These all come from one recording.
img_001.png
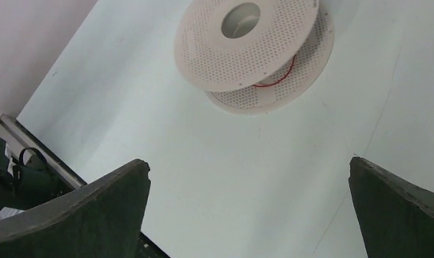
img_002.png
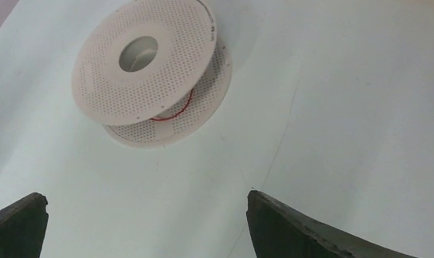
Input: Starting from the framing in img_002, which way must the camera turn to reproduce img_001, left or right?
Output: left
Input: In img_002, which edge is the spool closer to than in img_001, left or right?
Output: left
